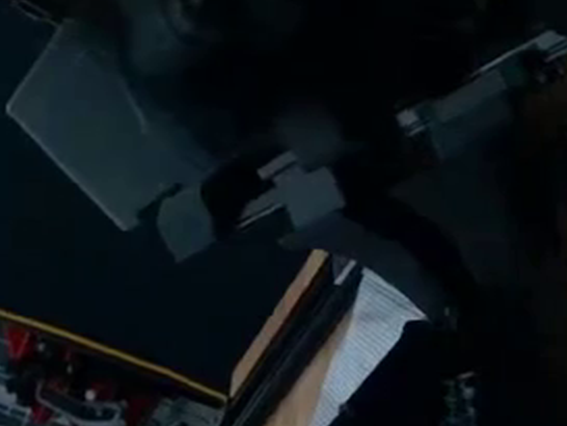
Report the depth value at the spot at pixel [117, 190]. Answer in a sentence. The distance from the camera to the spot at pixel [117, 190] is 136 mm.
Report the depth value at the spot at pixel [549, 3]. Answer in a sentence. The distance from the camera to the spot at pixel [549, 3] is 111 mm.
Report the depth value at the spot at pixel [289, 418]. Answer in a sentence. The distance from the camera to the spot at pixel [289, 418] is 624 mm.
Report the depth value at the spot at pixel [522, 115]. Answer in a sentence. The distance from the camera to the spot at pixel [522, 115] is 144 mm.
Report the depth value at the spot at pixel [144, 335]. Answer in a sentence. The distance from the camera to the spot at pixel [144, 335] is 1619 mm.
